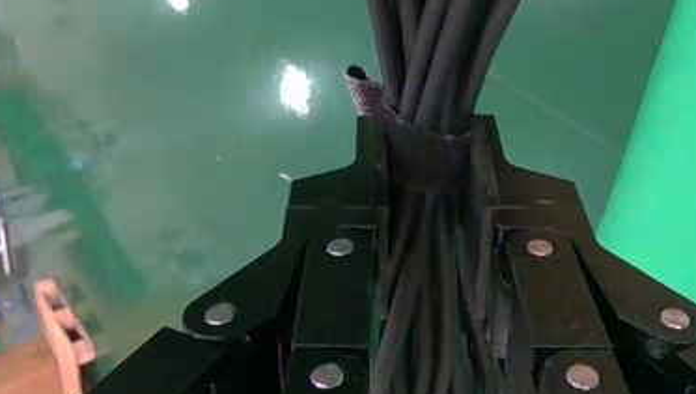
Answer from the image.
(1) I'd like the distance from the camera to the point at (639, 137). (in m)
Solution: Estimated at 0.485 metres.
(2) please estimate depth for the point at (392, 101)
(in m)
Solution: The depth is 0.156 metres.
(3) If I'm looking through this camera, how far away is the point at (293, 23) in m?
Solution: About 0.785 metres.
(4) How far off is the point at (562, 288) from the point at (527, 68) in m?
Solution: That's roughly 0.440 metres.
